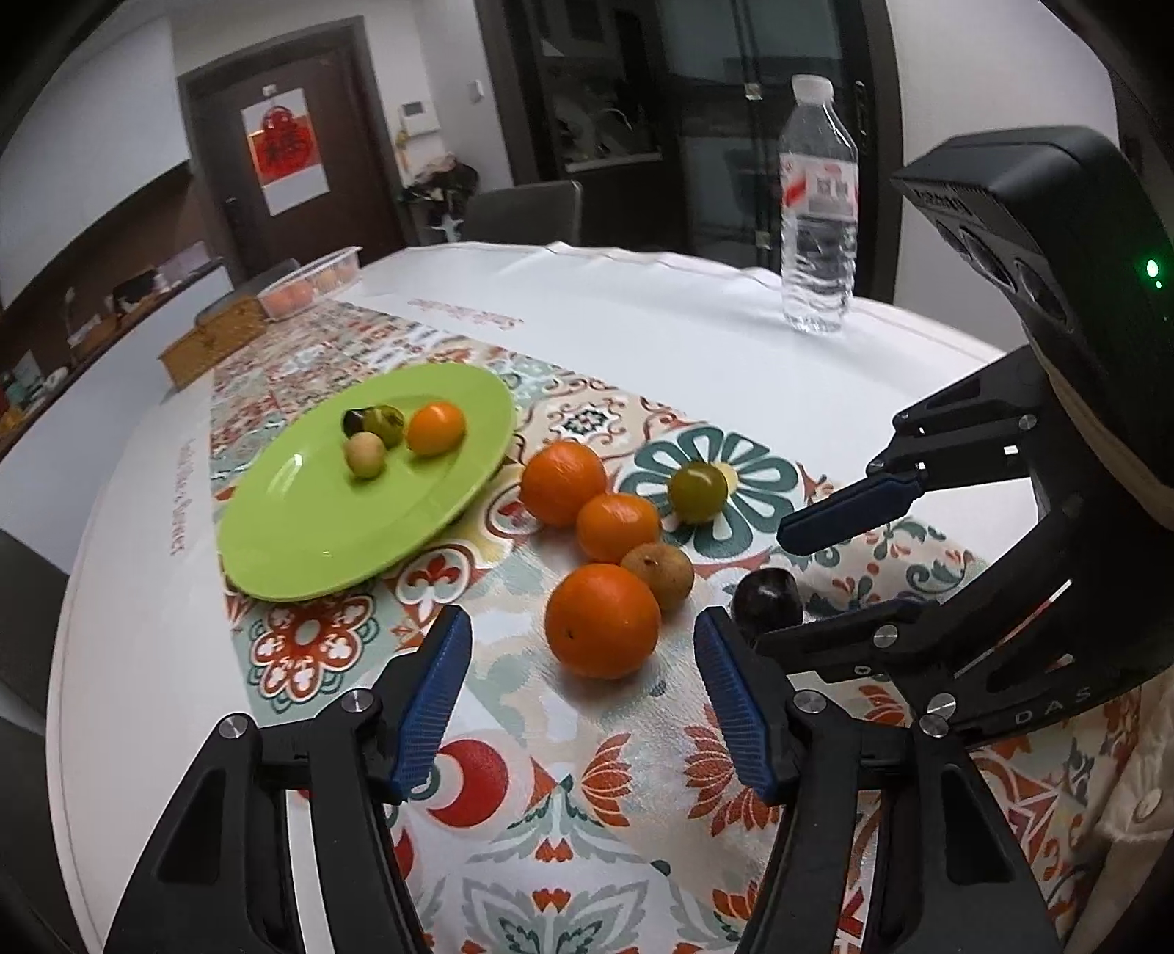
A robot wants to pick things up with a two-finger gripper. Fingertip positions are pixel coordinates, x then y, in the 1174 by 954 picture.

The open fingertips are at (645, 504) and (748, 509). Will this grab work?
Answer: Yes

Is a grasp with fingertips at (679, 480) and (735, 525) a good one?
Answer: Yes

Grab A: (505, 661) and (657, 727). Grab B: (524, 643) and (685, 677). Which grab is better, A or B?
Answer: B

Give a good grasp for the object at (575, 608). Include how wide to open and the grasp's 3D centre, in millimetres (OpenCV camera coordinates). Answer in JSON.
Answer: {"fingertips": [[525, 660], [686, 620]], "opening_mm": 62, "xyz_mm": [9, 53, 160]}

